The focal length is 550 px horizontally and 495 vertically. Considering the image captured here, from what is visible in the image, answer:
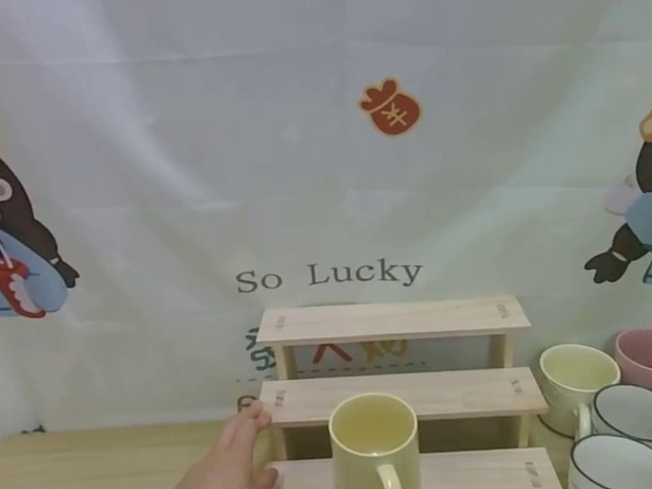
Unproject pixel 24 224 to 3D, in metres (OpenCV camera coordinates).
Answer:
(-0.313, -0.024, 0.590)

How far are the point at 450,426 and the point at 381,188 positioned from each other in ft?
1.242

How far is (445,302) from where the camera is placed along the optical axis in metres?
0.636

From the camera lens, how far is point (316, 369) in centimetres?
70.7

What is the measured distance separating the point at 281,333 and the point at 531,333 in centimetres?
30.4

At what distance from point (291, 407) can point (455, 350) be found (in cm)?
22.1

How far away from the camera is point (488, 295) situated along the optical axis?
0.636 m

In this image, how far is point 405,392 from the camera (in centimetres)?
59.4

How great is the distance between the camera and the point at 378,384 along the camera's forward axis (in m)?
0.620

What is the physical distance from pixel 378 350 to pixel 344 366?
4.9 centimetres

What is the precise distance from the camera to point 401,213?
591 millimetres

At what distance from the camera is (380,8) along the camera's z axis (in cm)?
48.2

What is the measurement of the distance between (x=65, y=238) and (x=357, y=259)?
31.3 centimetres

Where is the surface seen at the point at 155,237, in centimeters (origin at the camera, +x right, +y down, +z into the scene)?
(-18.0, -0.9, 59.4)

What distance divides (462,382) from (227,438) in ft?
0.824

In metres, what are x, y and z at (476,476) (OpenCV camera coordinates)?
(0.148, 0.253, 0.545)

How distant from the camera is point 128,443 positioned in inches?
28.48

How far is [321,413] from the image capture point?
579 mm
